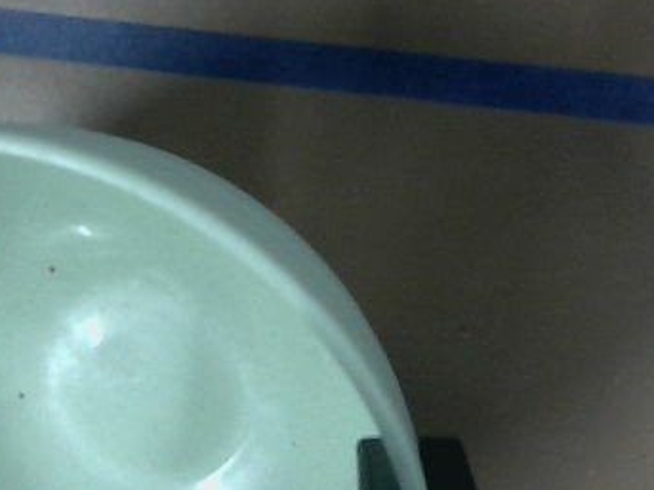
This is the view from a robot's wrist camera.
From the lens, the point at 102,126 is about 0.196 metres away.
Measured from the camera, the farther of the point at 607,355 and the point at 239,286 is the point at 607,355.
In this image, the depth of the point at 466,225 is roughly 0.193 metres.
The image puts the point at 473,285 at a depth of 0.197 metres.
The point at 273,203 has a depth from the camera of 0.196 metres.
